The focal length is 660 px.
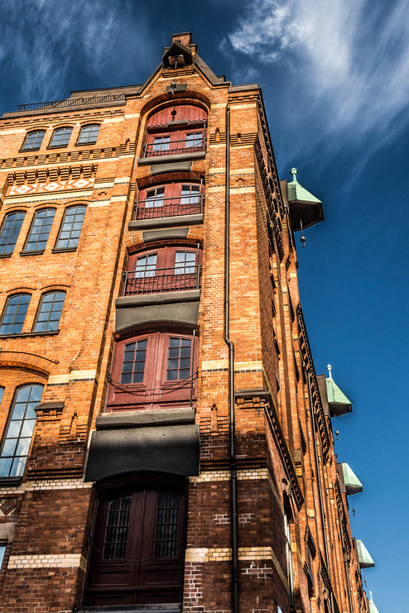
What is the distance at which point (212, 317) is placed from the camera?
55.1ft

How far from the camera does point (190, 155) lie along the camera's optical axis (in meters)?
21.2

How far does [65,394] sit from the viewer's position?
1604 centimetres

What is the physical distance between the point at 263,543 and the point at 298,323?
17.1 metres

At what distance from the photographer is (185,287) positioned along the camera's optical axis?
18032mm

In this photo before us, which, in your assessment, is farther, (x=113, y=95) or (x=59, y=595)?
(x=113, y=95)

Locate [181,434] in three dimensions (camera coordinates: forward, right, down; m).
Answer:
(14.72, -0.50, 2.79)

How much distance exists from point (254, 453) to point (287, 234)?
1701 cm

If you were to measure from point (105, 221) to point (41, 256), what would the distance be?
7.39 feet

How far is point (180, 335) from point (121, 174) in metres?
6.95

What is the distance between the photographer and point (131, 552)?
1396cm

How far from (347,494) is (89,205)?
119 feet

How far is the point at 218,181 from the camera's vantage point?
20166mm

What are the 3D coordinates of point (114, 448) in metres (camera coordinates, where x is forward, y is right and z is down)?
(14.83, -1.98, 3.12)

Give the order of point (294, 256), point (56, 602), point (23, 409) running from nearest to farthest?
point (56, 602) < point (23, 409) < point (294, 256)

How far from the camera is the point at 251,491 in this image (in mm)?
13703

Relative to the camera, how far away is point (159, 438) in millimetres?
14729

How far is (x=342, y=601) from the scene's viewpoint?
3246 cm

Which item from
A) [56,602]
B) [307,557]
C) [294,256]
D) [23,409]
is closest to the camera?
[56,602]

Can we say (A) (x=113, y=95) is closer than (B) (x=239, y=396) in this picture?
No

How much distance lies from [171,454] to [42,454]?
3.01 meters

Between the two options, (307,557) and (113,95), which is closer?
(307,557)

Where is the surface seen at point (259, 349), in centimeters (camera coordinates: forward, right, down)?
(1591, 131, 101)
